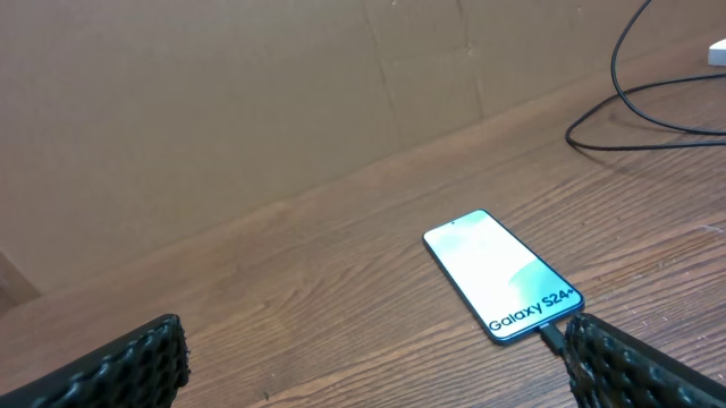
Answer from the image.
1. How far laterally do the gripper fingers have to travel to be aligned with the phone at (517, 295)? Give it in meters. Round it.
right 0.12 m
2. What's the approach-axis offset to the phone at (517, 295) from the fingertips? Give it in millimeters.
159 mm
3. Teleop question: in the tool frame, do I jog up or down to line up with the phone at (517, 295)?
down
